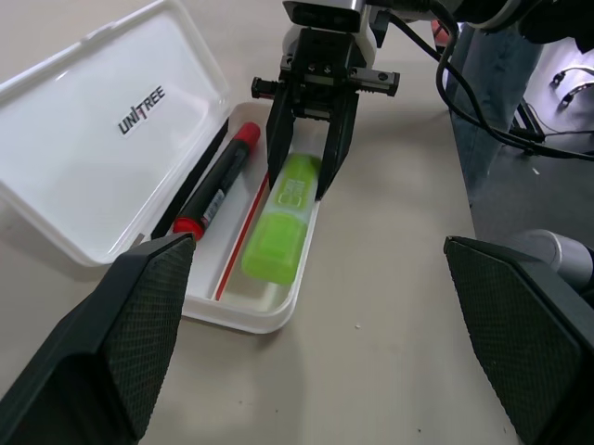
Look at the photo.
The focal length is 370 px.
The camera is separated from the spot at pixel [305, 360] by 19.7 centimetres.
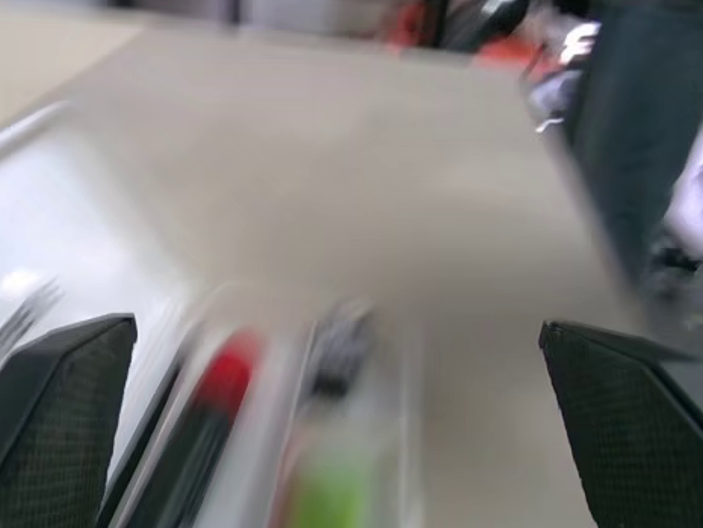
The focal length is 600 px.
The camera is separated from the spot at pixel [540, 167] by 46.3 centimetres.
